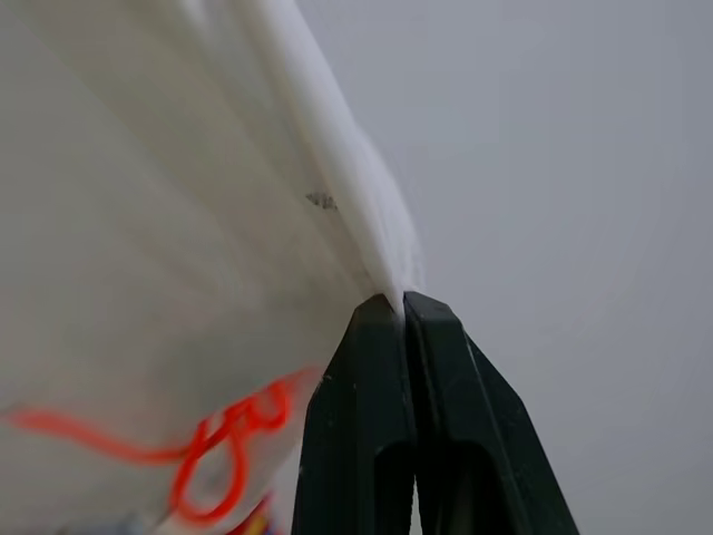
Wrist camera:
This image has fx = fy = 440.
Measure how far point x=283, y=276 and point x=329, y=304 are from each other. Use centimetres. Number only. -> 1.2
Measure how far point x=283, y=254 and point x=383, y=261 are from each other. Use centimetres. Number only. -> 2.4
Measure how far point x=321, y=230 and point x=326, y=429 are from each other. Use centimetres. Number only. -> 4.2
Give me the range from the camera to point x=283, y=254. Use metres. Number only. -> 0.100
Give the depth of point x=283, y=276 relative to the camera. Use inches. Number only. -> 4.0
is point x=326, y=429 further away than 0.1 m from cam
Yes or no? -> No
